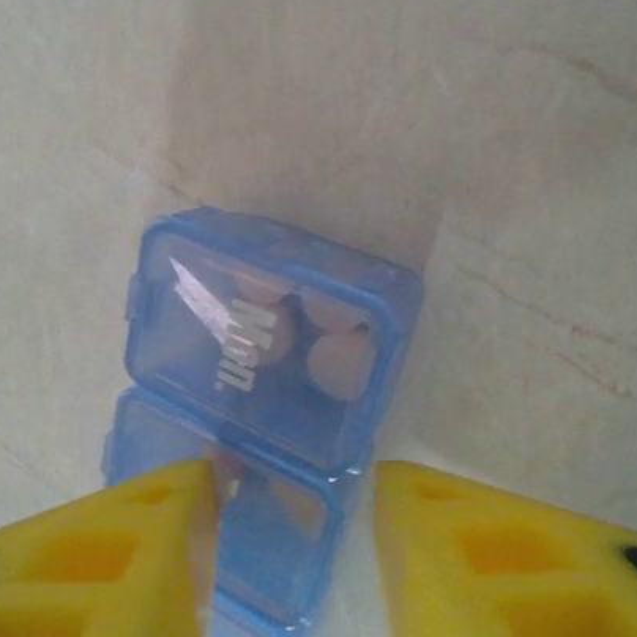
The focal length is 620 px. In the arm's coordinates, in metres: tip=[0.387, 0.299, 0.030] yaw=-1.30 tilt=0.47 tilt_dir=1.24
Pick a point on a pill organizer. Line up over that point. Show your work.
Pill organizer: at (271, 330)
Spot straight below the gripper: (297, 494)
Error right in the picture: about -0.002 m
Error up in the picture: about 0.027 m
Picture right, in the arm's axes = (cos(yaw), sin(yaw)) = (cos(-1.30), sin(-1.30)) = (0.267, -0.964)
Picture up, in the arm's axes = (-sin(yaw), cos(yaw)) = (0.964, 0.267)
Move = error right * picture right + error up * picture up = -0.002 * (0.267, -0.964) + 0.027 * (0.964, 0.267) = (0.025, 0.009) m
New position = tip + move = (0.387, 0.299) + (0.025, 0.009) = (0.412, 0.308) m
Distance to move = sqrt(0.025^2 + 0.009^2) = 0.027 m
Lined up already (within 0.02 m)? 0.027 >= 0.02, so no
